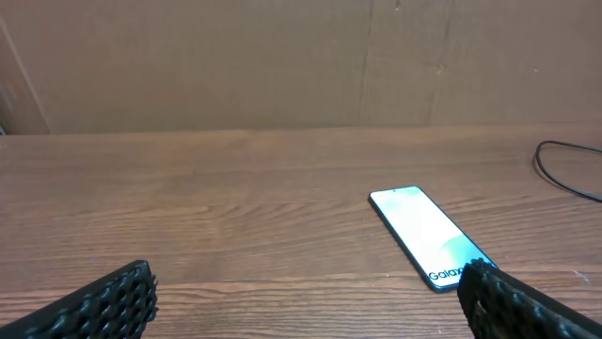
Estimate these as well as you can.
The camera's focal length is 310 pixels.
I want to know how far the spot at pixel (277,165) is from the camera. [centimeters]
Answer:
48.9 centimeters
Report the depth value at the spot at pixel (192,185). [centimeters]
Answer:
43.9 centimeters
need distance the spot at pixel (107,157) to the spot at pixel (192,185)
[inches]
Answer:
7.5 inches
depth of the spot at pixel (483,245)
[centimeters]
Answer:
33.7 centimeters
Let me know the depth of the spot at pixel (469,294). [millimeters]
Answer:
84 millimeters
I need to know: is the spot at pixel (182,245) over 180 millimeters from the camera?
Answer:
Yep
